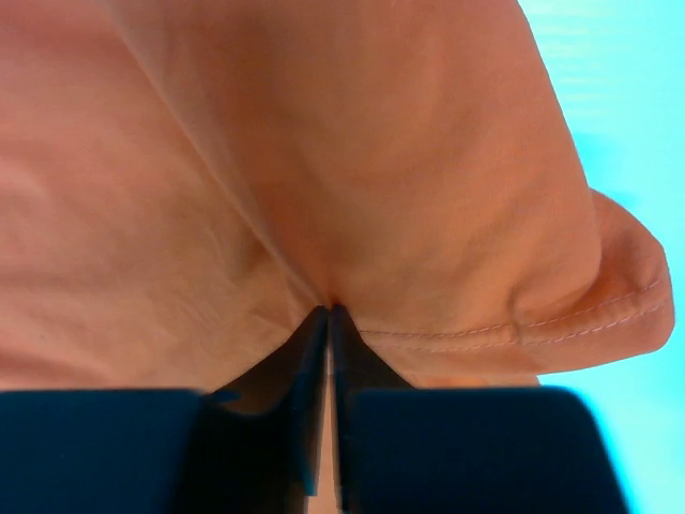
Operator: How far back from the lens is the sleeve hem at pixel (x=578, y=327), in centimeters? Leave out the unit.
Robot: 12.3
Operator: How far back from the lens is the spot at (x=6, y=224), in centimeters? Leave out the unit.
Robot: 15.8
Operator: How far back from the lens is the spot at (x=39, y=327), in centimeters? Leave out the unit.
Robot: 18.3
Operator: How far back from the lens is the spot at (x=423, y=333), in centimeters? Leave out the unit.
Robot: 14.8
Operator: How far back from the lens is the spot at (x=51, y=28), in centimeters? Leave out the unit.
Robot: 12.0
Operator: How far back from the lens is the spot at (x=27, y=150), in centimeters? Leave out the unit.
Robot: 14.1
